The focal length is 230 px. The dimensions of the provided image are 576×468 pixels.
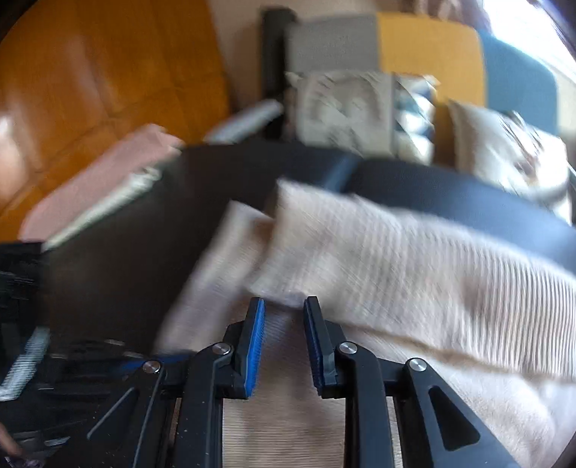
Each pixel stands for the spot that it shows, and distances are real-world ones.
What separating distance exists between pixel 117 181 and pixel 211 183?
0.667 feet

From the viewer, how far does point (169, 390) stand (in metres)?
0.058

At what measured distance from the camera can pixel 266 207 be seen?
276mm

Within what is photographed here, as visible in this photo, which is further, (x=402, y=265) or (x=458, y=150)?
(x=458, y=150)

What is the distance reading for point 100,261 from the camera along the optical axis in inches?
10.54

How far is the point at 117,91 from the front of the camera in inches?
25.58

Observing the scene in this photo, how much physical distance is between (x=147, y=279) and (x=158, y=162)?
25.6 cm

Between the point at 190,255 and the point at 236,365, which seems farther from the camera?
the point at 190,255

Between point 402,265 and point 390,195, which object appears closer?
point 402,265

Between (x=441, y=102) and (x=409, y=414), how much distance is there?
828 millimetres

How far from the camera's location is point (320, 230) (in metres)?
0.150

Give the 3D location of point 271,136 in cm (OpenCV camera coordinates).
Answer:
(-6.4, -40.2, 90.1)

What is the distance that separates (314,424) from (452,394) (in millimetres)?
65

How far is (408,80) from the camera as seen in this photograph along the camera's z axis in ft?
1.734

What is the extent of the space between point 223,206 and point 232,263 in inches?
5.97

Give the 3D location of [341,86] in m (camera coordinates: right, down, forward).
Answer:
(0.177, -0.481, 0.632)

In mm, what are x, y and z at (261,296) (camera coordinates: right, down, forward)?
(-16, 37, 134)

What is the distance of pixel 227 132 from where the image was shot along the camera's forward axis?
61.7cm

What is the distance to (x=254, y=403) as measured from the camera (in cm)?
9.2

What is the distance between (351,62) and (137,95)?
0.897 meters

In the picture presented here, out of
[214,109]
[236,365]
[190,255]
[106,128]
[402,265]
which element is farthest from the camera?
[214,109]

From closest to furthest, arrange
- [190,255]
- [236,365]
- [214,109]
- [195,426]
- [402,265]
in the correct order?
[195,426] < [236,365] < [402,265] < [190,255] < [214,109]

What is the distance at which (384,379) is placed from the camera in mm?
62
